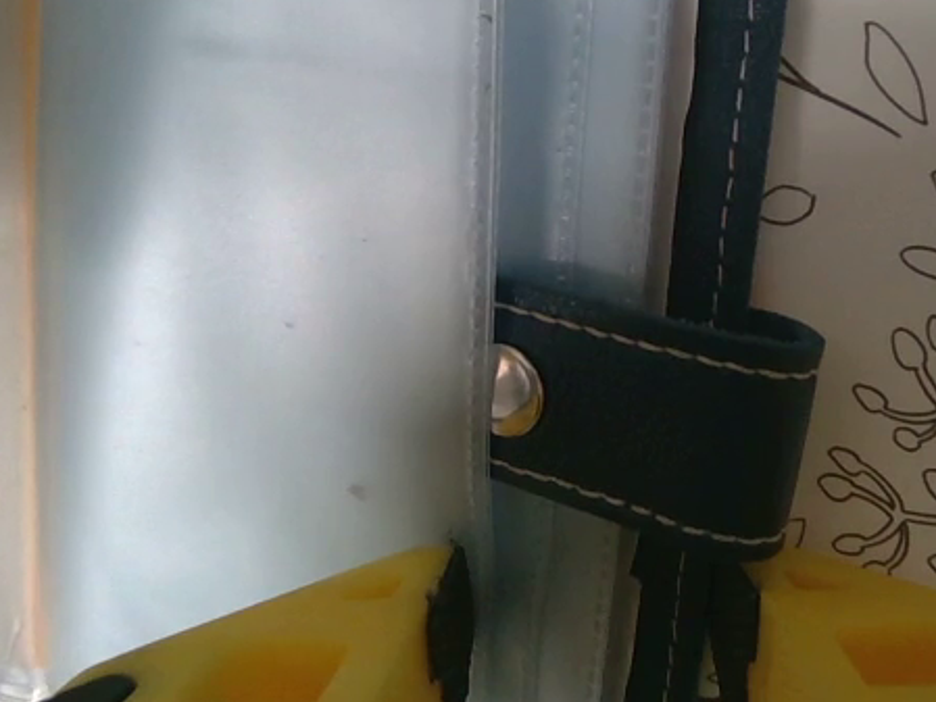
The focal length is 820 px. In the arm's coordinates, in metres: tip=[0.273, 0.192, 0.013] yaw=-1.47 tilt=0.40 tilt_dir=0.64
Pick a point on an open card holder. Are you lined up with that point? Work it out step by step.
Open card holder: pixel (736, 188)
Where the gripper would land: (593, 578)
Gap right in the picture ≈ 0.017 m
Gap up in the picture ≈ 0.045 m
Picture right, in the arm's axes = (cos(yaw), sin(yaw)) = (cos(-1.47), sin(-1.47)) = (0.101, -0.995)
Picture up, in the arm's axes = (-sin(yaw), cos(yaw)) = (0.995, 0.101)
Move = gap right × picture right + gap up × picture up = 0.017 × (0.101, -0.995) + 0.045 × (0.995, 0.101) = (0.046, -0.012) m
New position = tip + move = (0.273, 0.192) + (0.046, -0.012) = (0.319, 0.180) m
Distance to move = √(0.046² + (-0.012)²) = 0.048 m
Lined up (within 0.02 m)? 0.048 ≥ 0.02, so no
